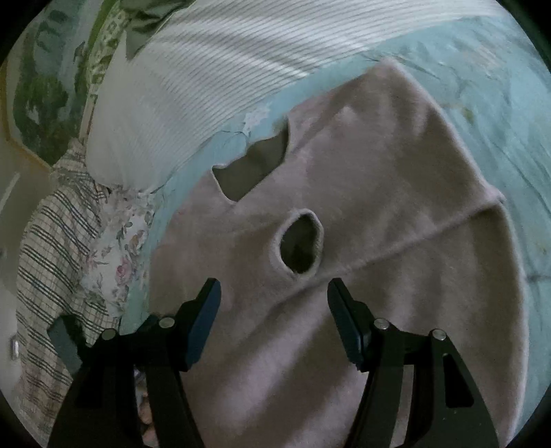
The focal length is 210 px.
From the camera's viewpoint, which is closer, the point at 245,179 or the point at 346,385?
the point at 346,385

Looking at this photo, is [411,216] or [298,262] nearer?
[411,216]

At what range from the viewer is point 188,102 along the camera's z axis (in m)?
0.343

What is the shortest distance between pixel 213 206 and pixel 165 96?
262 millimetres

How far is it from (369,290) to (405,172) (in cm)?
9.5

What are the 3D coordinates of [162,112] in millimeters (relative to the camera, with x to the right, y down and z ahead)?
(-242, -245, 359)

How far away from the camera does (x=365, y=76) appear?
0.599 ft

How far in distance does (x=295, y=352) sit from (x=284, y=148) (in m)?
0.234

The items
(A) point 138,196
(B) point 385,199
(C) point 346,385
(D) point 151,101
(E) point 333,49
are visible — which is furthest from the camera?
(A) point 138,196

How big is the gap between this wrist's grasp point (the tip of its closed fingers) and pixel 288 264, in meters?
0.063

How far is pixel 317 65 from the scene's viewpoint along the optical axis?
0.274 m

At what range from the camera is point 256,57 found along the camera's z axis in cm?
27.0

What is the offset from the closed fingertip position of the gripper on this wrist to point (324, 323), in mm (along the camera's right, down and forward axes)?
(36, 36, 16)

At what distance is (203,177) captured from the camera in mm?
363

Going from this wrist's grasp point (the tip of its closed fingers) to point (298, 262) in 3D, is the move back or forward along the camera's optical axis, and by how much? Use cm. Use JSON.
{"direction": "forward", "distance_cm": 5.7}

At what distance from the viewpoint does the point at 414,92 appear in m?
0.138

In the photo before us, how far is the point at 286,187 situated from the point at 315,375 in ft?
0.598

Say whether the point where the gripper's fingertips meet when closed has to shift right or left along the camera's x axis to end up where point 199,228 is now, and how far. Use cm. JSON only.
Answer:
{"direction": "left", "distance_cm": 11.9}

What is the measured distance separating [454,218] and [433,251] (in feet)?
0.090

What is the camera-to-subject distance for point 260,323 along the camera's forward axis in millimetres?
190

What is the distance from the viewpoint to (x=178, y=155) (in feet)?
1.543

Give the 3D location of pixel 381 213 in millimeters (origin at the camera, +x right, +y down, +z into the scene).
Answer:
(80, -10, 146)

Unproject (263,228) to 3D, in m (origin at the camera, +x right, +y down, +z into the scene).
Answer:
(-0.012, 0.001, 0.226)

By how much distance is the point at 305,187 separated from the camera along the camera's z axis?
0.683ft

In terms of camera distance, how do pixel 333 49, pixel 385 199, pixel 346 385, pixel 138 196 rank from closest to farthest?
pixel 346 385
pixel 385 199
pixel 333 49
pixel 138 196

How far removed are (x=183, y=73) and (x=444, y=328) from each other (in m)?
0.474

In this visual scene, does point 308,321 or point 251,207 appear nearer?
point 308,321
